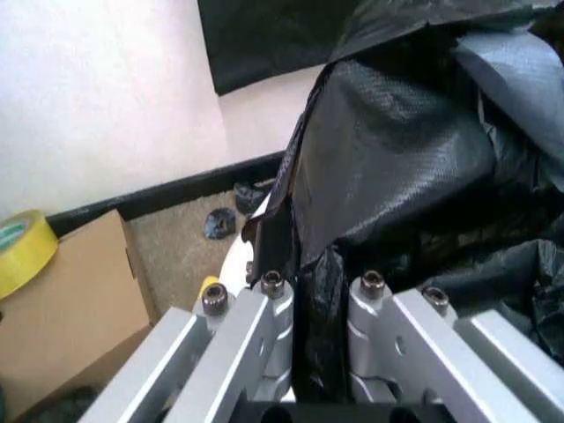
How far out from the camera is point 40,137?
1.340 feet

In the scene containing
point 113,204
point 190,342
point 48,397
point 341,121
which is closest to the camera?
point 190,342

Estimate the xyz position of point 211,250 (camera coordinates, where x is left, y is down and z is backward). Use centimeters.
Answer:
(12.7, 5.3, -54.0)

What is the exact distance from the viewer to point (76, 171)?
46.1 centimetres

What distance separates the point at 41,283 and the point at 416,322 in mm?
549

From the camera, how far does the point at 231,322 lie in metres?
0.073

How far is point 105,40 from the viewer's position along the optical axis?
0.356 metres

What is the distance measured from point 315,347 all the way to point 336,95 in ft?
0.237

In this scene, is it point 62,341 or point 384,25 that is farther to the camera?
point 62,341

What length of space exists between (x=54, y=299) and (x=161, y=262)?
16.0cm

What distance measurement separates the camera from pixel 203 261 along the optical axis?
0.530 m

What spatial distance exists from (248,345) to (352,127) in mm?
71

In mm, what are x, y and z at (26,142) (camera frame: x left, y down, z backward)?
(361, -76, -408)

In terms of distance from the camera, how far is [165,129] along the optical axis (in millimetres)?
458

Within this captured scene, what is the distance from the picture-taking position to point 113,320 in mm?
412

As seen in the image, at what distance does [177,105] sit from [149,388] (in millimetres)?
429

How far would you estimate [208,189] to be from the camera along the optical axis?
1.883ft

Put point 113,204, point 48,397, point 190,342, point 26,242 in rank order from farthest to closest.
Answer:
1. point 113,204
2. point 26,242
3. point 48,397
4. point 190,342

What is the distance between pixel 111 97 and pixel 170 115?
81 millimetres

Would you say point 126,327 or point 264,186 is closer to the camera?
point 126,327

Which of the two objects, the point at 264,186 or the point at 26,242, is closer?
the point at 26,242

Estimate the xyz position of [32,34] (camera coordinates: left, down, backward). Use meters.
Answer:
(0.288, -0.156, -0.333)

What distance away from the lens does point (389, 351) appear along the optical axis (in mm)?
79
